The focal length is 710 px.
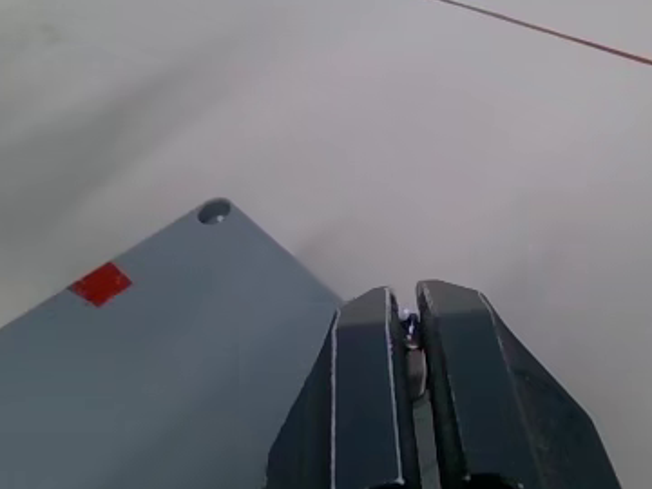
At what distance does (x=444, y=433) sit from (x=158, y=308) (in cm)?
7.3

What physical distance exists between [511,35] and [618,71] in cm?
4.9

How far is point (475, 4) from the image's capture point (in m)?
0.314

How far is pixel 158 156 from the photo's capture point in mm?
262

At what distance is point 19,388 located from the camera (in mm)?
122

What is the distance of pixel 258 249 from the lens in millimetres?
141

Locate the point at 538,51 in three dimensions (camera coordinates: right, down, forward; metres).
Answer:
(0.084, -0.076, 0.278)

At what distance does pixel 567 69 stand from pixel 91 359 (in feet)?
0.696

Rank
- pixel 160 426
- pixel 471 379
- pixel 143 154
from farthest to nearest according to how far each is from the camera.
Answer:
pixel 143 154, pixel 160 426, pixel 471 379

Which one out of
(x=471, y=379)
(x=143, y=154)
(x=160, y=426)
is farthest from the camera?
(x=143, y=154)

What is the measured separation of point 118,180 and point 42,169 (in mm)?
32

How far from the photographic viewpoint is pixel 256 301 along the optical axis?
12.5 cm

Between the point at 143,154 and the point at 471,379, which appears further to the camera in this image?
the point at 143,154

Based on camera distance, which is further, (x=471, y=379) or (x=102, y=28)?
(x=102, y=28)

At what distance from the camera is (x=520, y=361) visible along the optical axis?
7.5 centimetres

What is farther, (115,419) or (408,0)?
(408,0)

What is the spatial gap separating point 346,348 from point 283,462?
17mm

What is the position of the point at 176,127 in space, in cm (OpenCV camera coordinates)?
(-5.7, -4.5, 27.5)

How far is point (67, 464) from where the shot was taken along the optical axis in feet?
0.355

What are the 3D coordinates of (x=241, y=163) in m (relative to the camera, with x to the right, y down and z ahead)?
(-0.030, -0.028, 0.254)

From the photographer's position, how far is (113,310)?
13.2cm

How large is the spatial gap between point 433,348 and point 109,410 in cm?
5.9

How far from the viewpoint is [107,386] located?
4.63 inches
